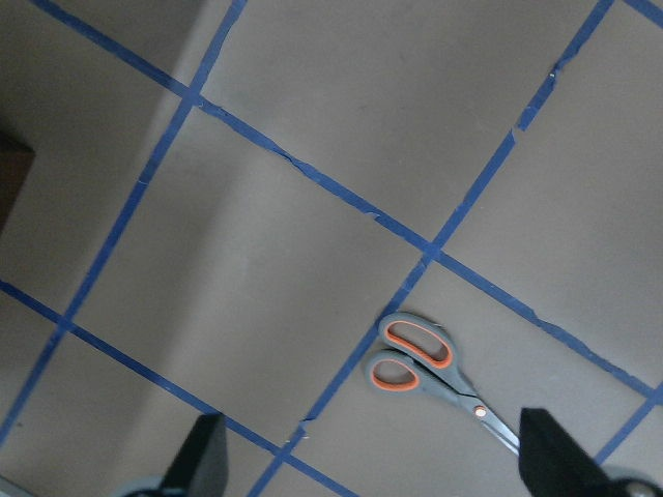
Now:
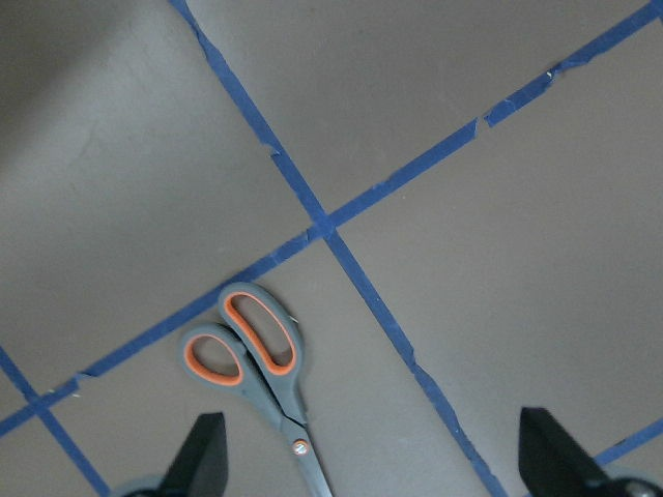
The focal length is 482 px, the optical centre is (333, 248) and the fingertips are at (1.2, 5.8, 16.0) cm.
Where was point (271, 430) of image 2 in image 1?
[453, 408]
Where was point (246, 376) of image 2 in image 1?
[420, 377]
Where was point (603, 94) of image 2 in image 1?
[598, 72]
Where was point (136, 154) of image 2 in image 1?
[282, 257]
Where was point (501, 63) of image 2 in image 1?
[513, 83]
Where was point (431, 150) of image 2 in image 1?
[487, 166]
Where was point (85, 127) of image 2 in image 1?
[241, 253]
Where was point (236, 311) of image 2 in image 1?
[394, 335]
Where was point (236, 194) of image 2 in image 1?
[361, 255]
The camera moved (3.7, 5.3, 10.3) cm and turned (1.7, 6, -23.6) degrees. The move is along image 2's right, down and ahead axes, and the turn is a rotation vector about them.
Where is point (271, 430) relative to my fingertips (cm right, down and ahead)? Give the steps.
Same point in image 1: (453, 408)
Lens distortion: small
Corrected for the turn = (453, 408) rotated by (-1.7, -6, 23.6) degrees = (327, 446)
Parallax in x = 327 - 271 = 56 px
Pixels from centre = 327 - 333 = -6 px
Depth = (focal length × move right - pixels from centre × move ahead) / parallax = (482 × 3.7 - (-6) × 10.3) / 56 = (1783.4 - (-61.8)) / 56 = 1845.2 / 56 = 33.0 cm
Right of the camera = (x - centre x) × depth / focal length = (271 - 333) × 33.0 / 482 = -4.2 cm
Down from the camera = (y - centre y) × depth / focal length = (430 - 248) × 33.0 / 482 = 12.5 cm
Offset = (right, down, depth) - fingertips = (-4.2, 12.5, 33.0) - (1.2, 5.8, 16.0) = (-5.4, 6.7, 17.0) cm
Between the fingers? no
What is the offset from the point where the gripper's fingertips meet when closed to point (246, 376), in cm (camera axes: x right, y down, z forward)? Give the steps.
Same point in image 1: (420, 377)
Lens distortion: small
Corrected for the turn = (420, 377) rotated by (-1.7, -6, 23.6) degrees = (309, 405)
Parallax in x = 309 - 246 = 63 px
Pixels from centre = 309 - 333 = -24 px
Depth = (focal length × move right - pixels from centre × move ahead) / parallax = (482 × 3.7 - (-24) × 10.3) / 63 = (1783.4 - (-247.2)) / 63 = 2030.6 / 63 = 32.2 cm
Right of the camera = (x - centre x) × depth / focal length = (246 - 333) × 32.2 / 482 = -5.8 cm
Down from the camera = (y - centre y) × depth / focal length = (376 - 248) × 32.2 / 482 = 8.6 cm
Offset = (right, down, depth) - fingertips = (-5.8, 8.6, 32.2) - (1.2, 5.8, 16.0) = (-7.0, 2.8, 16.2) cm
Between the fingers? no
